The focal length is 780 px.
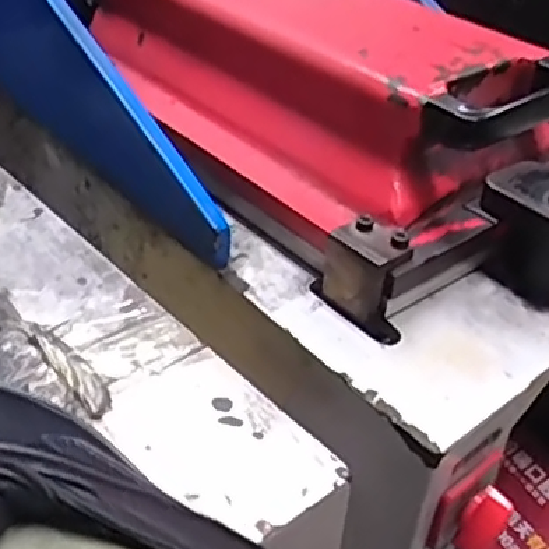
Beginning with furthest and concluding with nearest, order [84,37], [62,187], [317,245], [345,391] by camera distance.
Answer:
[62,187] → [84,37] → [317,245] → [345,391]

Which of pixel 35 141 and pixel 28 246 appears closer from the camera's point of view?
pixel 28 246

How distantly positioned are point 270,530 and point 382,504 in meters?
0.155

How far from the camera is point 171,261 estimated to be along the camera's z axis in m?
0.627

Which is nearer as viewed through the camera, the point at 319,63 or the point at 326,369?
the point at 326,369

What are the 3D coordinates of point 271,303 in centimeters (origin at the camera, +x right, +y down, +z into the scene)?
(-0.2, 2.1, 54.7)

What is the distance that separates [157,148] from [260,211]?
93 mm

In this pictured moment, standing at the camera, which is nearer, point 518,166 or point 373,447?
point 373,447

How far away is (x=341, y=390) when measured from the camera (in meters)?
0.499

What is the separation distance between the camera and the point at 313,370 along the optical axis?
1.697 ft

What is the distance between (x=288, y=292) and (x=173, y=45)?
0.298 m

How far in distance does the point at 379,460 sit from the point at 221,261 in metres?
0.179

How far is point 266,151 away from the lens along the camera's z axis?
628 millimetres

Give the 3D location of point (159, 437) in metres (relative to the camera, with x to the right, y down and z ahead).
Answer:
(-0.066, 0.094, 0.448)

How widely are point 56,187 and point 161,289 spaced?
18.1 cm

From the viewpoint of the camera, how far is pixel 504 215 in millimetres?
566

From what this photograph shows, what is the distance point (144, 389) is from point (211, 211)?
0.495 ft

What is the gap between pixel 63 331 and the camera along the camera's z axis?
1.684 ft

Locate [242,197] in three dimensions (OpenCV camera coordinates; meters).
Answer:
(-0.026, -0.061, 0.619)

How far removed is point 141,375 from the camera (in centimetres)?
48.5

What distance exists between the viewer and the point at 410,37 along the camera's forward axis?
1.979ft

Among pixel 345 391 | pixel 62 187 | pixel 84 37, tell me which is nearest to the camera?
pixel 345 391

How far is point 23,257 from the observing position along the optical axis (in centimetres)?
57.9
